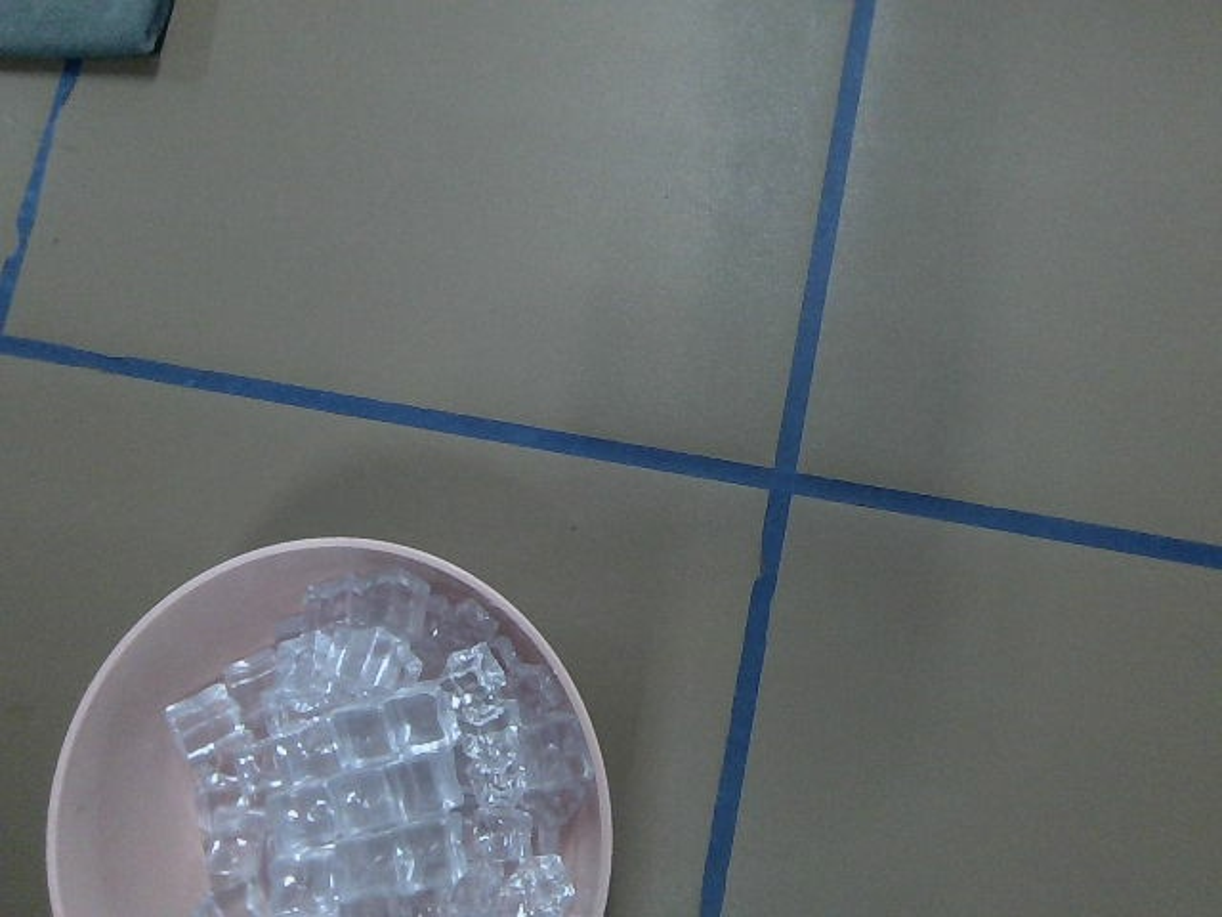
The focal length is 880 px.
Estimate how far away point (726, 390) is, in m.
0.410
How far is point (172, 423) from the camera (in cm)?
43.4
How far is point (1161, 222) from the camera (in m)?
0.402
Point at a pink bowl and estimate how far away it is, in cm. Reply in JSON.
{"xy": [125, 858], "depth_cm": 33.8}
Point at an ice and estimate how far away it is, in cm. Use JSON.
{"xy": [422, 721], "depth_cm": 34.1}
